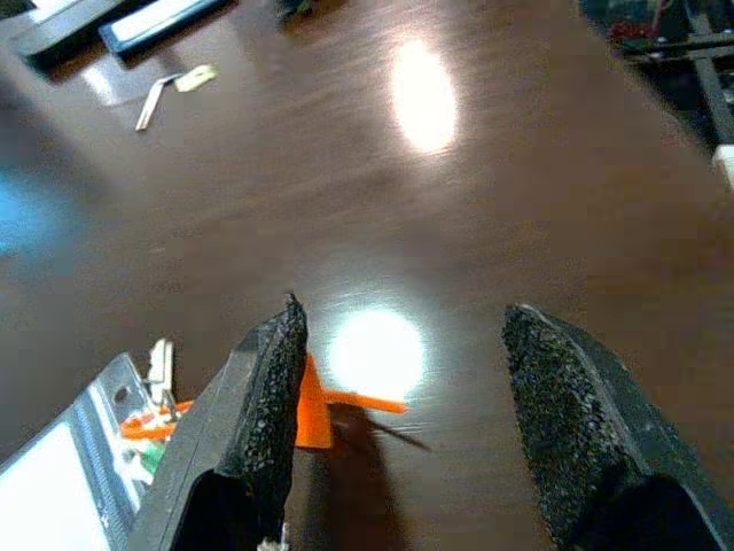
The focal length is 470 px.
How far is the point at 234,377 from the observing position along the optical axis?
81 mm

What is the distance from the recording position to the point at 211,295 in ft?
0.56

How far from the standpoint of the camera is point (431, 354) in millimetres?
133

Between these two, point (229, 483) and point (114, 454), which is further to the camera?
point (114, 454)

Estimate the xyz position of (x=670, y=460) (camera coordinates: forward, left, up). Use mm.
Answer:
(64, -44, -27)

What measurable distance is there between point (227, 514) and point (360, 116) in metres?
0.18

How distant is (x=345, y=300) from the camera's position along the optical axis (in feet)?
0.50

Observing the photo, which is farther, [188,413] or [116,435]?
[116,435]

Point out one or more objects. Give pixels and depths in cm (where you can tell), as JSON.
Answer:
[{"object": "dark desk", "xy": [539, 184], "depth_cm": 15.8}, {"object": "clear badge holder", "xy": [69, 459]}, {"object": "orange-tagged keys", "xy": [323, 401], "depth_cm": 12.4}]

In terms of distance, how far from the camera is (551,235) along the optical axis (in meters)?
0.14

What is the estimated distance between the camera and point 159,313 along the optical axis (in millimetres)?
172

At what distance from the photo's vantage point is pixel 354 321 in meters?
0.15

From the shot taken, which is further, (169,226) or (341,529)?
(169,226)

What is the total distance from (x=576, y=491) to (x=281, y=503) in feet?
0.16

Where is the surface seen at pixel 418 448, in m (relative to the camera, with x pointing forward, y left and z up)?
(0.118, -0.015, -0.047)

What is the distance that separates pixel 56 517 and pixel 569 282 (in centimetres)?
16.4

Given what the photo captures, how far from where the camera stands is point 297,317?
10.3cm
